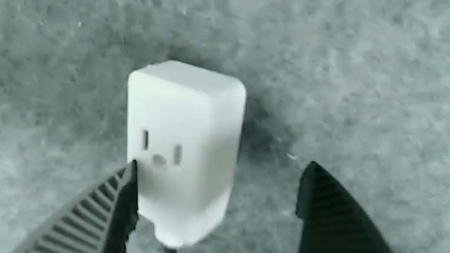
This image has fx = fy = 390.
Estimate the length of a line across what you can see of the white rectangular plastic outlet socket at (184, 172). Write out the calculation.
Physical span ≈ 5.0 cm
Edges: (182, 246), (187, 65)
Apparent span = √((187 − 182)² + (246 − 65)²) = 181 px
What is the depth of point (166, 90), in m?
0.10
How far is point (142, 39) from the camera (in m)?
0.12
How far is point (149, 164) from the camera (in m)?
0.11
